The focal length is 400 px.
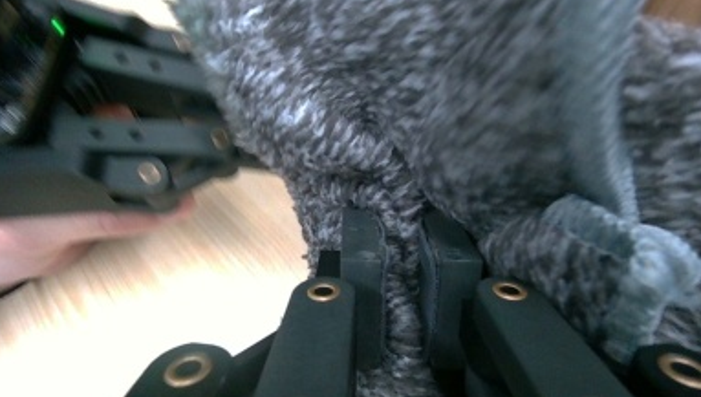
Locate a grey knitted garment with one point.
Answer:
[482,94]

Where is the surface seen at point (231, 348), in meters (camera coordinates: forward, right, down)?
(0.168, -0.050, 0.063)

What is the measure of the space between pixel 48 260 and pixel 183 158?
0.10 metres

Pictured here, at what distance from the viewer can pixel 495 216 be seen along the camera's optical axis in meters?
0.09

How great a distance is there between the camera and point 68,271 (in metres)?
0.20

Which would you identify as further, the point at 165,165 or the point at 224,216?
the point at 224,216

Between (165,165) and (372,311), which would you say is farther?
(165,165)

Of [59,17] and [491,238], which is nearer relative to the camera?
[491,238]

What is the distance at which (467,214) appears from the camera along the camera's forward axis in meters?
0.09

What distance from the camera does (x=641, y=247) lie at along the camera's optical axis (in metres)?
0.06

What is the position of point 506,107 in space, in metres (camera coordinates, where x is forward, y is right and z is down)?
(0.090, 0.036, -0.021)

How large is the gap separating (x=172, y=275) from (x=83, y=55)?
0.10 metres

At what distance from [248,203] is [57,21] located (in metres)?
0.10

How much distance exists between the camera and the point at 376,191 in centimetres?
10.0

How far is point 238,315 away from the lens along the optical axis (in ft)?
0.57

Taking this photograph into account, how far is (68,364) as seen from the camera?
7.11 inches

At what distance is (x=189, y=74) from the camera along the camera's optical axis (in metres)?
0.13
